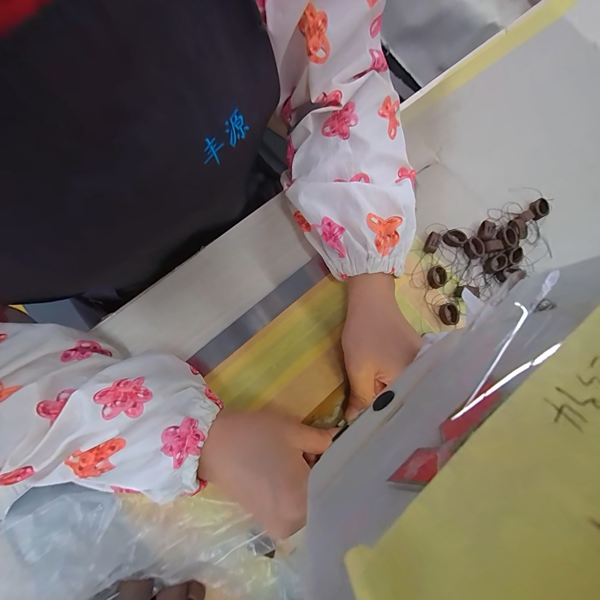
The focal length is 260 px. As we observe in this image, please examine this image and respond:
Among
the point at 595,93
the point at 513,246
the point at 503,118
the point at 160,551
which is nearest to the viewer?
the point at 160,551

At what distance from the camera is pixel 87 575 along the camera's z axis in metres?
0.179

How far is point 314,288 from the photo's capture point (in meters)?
0.257

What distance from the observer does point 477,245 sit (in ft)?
0.869

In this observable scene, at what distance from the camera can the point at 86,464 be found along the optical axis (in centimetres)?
15.8

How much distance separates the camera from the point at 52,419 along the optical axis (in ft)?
0.511

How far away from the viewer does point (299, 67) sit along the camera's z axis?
0.649 feet

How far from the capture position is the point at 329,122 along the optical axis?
0.708 ft

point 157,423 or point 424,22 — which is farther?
point 424,22

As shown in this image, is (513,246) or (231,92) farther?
(513,246)

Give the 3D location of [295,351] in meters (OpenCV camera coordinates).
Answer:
(-0.004, 0.047, 0.242)

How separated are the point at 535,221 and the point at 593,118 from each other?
30.4cm

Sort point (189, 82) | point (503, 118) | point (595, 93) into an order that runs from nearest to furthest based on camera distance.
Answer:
point (189, 82) → point (595, 93) → point (503, 118)

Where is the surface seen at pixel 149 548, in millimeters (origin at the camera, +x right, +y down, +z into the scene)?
(-109, 181, 192)

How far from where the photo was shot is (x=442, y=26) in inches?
19.68

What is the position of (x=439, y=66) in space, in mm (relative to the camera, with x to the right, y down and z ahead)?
(283, -474, 535)

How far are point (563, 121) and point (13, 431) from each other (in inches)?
30.97

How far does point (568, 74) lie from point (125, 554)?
799 millimetres

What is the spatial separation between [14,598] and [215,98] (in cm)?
34.4

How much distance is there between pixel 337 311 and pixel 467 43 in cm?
57.8

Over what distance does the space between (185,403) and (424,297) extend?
22.7cm

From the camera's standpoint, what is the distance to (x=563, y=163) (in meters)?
0.483

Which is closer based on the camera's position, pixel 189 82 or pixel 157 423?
pixel 189 82
